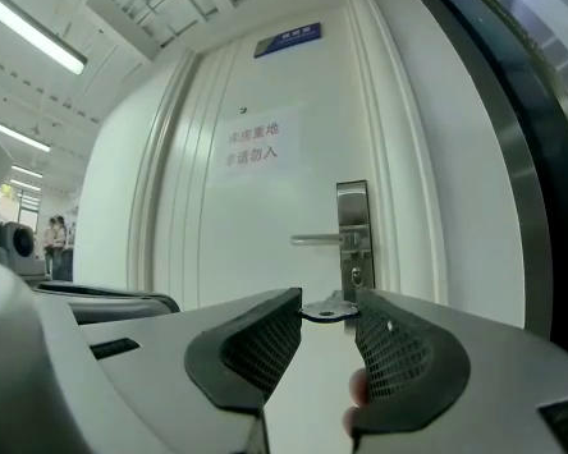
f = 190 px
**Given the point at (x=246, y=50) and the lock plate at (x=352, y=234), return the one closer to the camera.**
lock plate at (x=352, y=234)

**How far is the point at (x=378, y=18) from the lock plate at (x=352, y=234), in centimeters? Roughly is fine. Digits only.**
70

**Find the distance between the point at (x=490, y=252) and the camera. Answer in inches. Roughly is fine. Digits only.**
9

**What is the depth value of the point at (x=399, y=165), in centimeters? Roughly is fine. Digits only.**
32

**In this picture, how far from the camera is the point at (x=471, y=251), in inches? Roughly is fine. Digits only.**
10

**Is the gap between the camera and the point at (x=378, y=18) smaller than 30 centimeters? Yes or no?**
no

